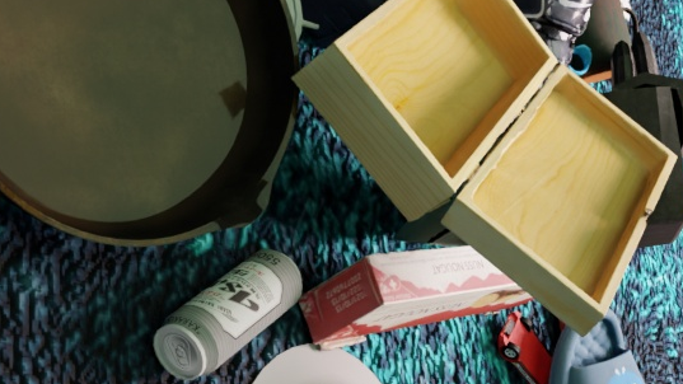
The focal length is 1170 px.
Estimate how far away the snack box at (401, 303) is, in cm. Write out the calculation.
Opposite edges: (312, 342), (529, 294)
True size ≈ 17.5 cm
Size in the image = √((529 − 312)² + (342 − 294)²) = 222 px
Depth = focal length × true size ÷ size in the image = 1170 × 17.5 ÷ 222 = 92.2 cm
